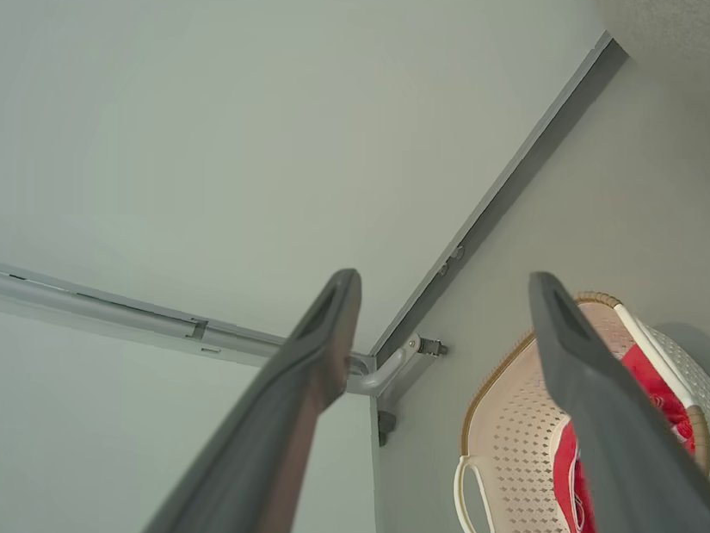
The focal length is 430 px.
- Find the distance between the spot at column 438, row 119 and the camera. (Unit: cm) Answer in a sentence.
- I'd say 72.5 centimetres.
- is the spot at column 300, row 419 behind the spot at column 678, row 262 depth-wise
- no
- What is the direct line distance between the spot at column 402, row 451 and the spot at column 678, row 262 in cm? Tell me briefly.
- roughly 73.0 centimetres
- the depth at the spot at column 402, row 451 in cm? Tell me briefly.
- Roughly 98.1 centimetres from the viewpoint.
- Guess how far the spot at column 362, row 159 is from the lens. (Unit: cm) Tell me briefly.
- Approximately 77.9 centimetres.
- Give the depth of the spot at column 508, row 179 relative to the camera. (Unit: cm) Tell me briefly.
- 87.1 centimetres or so.
- Estimate how far the spot at column 362, row 159 lies from the spot at column 438, row 119 in the physical scene. (Unit: cm) Answer in a sentence.
- That's roughly 15.7 centimetres.
